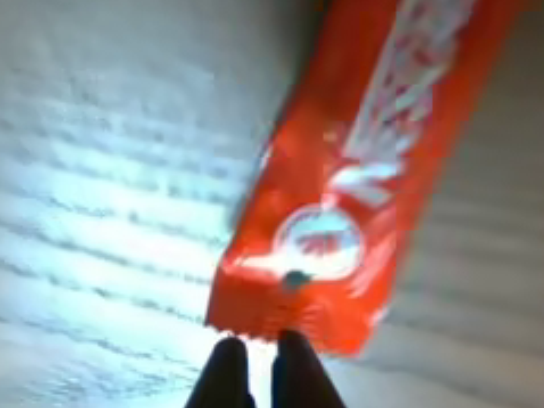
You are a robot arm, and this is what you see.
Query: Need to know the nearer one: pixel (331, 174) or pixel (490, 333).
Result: Pixel (331, 174) is nearer.
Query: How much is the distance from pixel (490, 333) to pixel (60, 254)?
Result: About 8.6 centimetres.
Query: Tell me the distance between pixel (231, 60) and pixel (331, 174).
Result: About 2.7 centimetres apart.
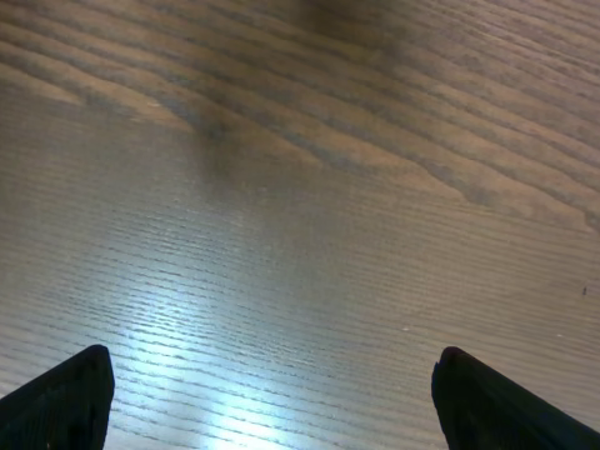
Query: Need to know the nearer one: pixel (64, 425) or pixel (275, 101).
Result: Pixel (64, 425) is nearer.
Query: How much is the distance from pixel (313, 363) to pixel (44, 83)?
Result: About 21.6 centimetres.
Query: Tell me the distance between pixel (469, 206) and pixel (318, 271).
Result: About 9.8 centimetres apart.
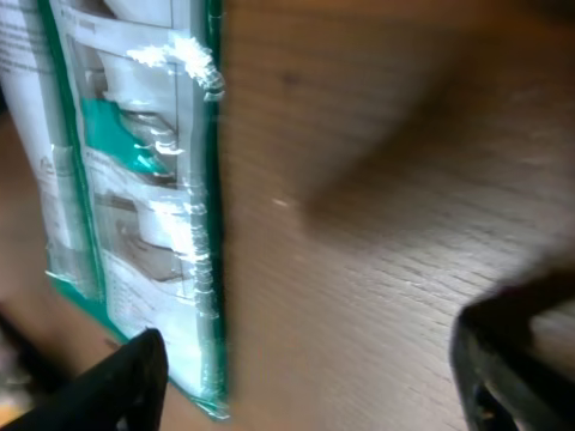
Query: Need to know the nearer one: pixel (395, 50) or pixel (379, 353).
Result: Pixel (395, 50) is nearer.
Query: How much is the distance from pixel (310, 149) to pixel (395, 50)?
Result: About 3.2 centimetres.
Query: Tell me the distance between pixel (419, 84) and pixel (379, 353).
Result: About 7.7 centimetres apart.
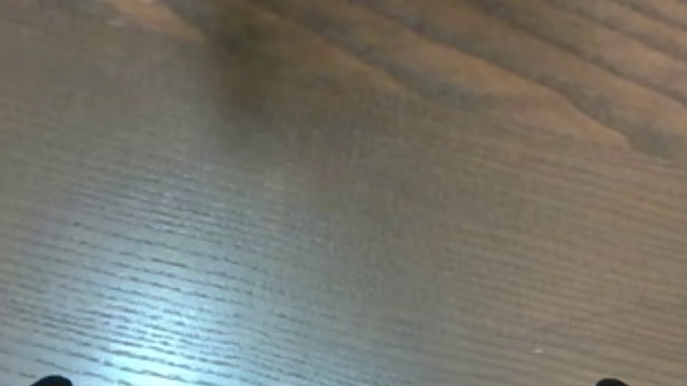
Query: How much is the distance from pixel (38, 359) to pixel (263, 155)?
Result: About 11.0 centimetres.
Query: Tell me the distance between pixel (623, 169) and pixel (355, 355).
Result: About 12.3 centimetres apart.
